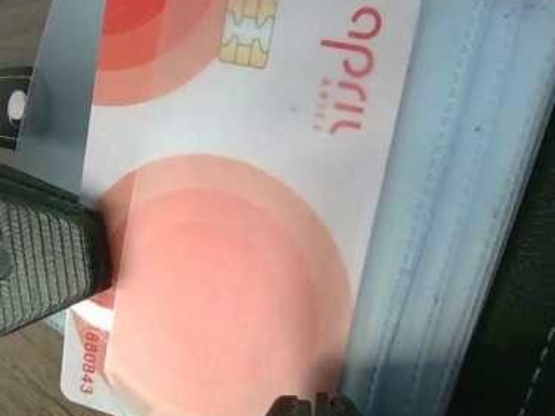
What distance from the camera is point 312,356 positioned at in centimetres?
9.2

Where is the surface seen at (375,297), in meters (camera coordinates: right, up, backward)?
(0.015, -0.013, -0.086)

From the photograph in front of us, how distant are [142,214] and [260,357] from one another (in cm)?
3.3

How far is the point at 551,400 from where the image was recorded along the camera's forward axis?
0.074m

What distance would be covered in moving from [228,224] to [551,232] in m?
0.050

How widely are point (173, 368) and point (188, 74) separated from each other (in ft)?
0.171

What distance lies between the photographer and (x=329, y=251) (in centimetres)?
9.0

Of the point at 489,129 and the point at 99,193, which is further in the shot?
the point at 99,193

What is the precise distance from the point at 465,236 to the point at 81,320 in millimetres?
75

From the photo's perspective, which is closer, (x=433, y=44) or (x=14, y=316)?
(x=433, y=44)

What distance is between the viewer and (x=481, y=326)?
3.16 inches

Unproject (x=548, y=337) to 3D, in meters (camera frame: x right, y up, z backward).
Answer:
(0.036, -0.017, -0.075)

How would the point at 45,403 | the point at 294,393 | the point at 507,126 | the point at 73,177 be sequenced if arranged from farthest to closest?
1. the point at 45,403
2. the point at 73,177
3. the point at 294,393
4. the point at 507,126

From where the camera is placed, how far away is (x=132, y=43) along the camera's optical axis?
0.335 ft

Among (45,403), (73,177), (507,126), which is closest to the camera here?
(507,126)

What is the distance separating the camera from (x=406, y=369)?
0.084m

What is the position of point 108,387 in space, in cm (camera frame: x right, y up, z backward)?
(-3.3, -3.5, -11.1)

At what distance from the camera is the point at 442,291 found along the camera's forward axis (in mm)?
79

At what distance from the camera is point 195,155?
0.099 m

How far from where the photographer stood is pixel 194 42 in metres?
0.098

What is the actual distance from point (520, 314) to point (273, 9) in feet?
0.194

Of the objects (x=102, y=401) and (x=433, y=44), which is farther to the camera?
(x=102, y=401)
